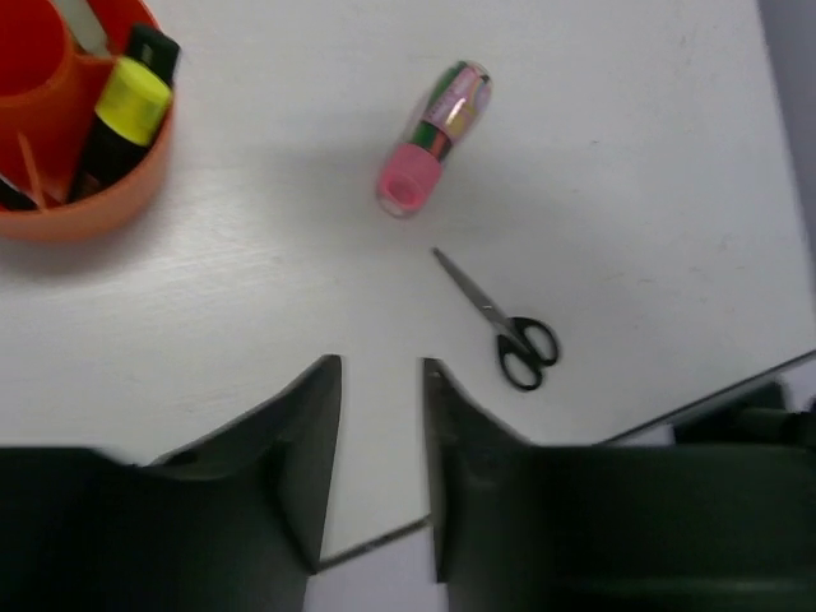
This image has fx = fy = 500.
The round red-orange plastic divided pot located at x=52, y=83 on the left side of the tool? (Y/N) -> Y.
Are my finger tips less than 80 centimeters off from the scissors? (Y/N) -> Y.
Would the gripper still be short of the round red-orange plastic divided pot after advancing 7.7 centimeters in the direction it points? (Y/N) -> Y.
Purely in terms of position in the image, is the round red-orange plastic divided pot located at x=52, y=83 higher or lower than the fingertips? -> Higher.
